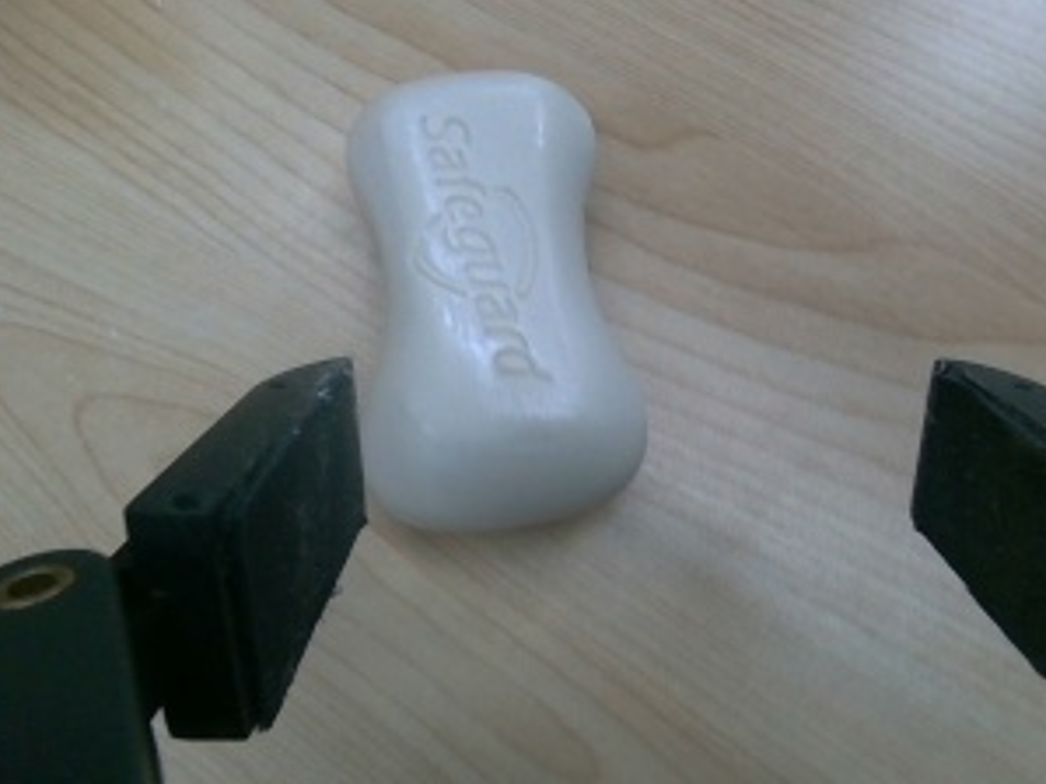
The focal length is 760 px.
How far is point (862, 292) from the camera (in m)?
0.170
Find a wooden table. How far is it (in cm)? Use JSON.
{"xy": [960, 155], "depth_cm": 18.3}
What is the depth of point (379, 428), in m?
0.132
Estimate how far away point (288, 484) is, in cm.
7.5
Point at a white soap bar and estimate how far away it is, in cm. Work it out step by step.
Position in the image: (495, 295)
Edge pixels: (487, 76), (508, 527)
Apparent size = sqrt((508 - 487)**2 + (527 - 76)**2) = 451 px
True size ~ 8.7 cm
Distance = focal length * true size / apparent size = 760 * 8.7 / 451 = 14.7 cm
